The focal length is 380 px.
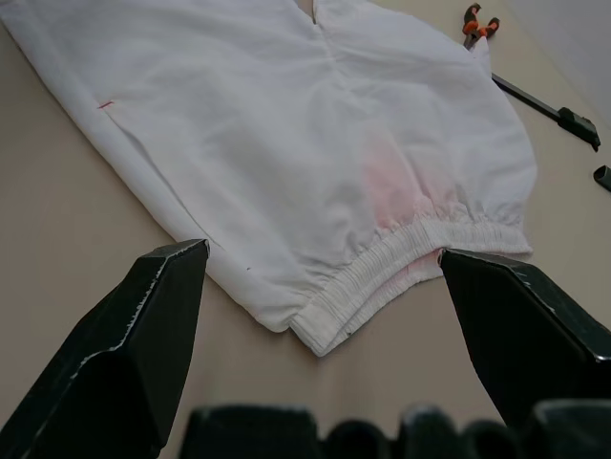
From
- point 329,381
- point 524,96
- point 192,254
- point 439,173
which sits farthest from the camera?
point 524,96

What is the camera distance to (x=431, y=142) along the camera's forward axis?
30.1 centimetres

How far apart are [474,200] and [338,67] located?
0.15 metres

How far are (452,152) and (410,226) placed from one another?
9.6 centimetres

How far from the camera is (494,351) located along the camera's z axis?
76 millimetres

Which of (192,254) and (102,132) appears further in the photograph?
(102,132)

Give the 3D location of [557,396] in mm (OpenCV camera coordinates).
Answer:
(42, 27, 60)

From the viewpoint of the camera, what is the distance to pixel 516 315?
0.07 meters

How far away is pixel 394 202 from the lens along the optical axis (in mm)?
256

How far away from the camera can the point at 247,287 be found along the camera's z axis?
0.20 metres

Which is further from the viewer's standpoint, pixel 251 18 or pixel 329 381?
pixel 251 18

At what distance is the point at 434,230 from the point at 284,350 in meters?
0.13

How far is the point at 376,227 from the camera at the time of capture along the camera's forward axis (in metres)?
0.24

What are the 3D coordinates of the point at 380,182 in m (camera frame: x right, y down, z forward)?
(0.055, -0.031, 0.258)

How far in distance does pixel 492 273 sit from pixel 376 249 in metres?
0.15

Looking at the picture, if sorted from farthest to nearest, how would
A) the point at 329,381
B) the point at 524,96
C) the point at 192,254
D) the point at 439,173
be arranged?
the point at 524,96 → the point at 439,173 → the point at 329,381 → the point at 192,254

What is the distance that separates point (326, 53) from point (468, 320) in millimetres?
284

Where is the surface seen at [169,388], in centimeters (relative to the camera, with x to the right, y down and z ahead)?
(-2.4, 3.0, 7.0)

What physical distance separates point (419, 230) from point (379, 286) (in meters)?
0.05

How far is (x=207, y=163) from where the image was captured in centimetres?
22.4

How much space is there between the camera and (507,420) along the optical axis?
0.235 ft

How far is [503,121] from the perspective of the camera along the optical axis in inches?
13.68

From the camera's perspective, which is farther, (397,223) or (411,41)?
(411,41)
